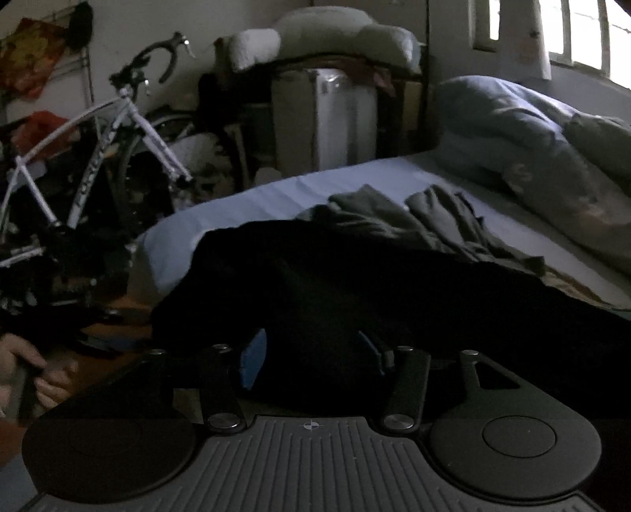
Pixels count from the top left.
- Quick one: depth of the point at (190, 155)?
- Roughly 1.186 metres.
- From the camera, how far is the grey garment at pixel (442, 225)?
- Roughly 0.434 metres.
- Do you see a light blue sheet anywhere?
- Yes.
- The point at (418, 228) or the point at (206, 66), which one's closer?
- The point at (418, 228).
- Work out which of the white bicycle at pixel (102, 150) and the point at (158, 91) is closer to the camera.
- The white bicycle at pixel (102, 150).
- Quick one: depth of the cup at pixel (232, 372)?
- No cup in view.
